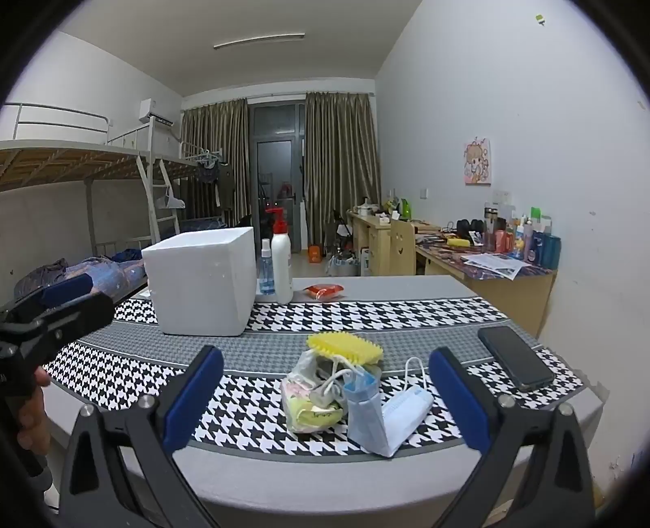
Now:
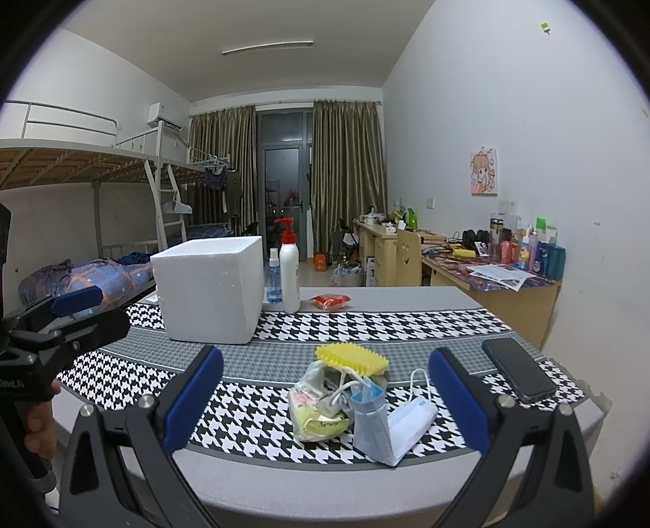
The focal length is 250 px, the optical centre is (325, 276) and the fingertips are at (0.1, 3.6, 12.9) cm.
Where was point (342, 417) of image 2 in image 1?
[336, 407]
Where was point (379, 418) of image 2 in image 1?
[372, 408]
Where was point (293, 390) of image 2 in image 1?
[286, 380]
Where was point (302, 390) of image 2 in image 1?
[295, 380]
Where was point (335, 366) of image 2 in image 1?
[327, 355]
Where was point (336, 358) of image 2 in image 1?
[328, 347]
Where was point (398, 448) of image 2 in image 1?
[393, 438]
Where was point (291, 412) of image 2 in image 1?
[284, 403]
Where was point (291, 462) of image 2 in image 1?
[284, 455]
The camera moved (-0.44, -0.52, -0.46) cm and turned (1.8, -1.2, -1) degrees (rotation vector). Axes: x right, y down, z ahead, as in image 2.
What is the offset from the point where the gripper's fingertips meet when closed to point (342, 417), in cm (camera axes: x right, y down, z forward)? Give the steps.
Same point in image 1: (336, 407)
Lens distortion: too large to triangulate
Depth: about 23.4 cm
Right of the camera: about 1.8 cm
Down from the camera: about 14.9 cm
Offset = (right, down, depth) - fingertips = (1.8, 14.9, 23.4) - (0.1, 3.6, 12.9) = (1.7, 11.3, 10.5) cm
Between the fingers? no
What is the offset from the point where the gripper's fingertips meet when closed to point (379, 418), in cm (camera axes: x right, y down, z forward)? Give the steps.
Same point in image 1: (372, 408)
Lens distortion: too large to triangulate
Depth: about 17.1 cm
Right of the camera: about 4.3 cm
Down from the camera: about 11.2 cm
Offset = (right, down, depth) - fingertips = (4.3, 11.2, 17.1) - (0.1, 3.6, 12.9) = (4.2, 7.6, 4.2) cm
Between the fingers? no
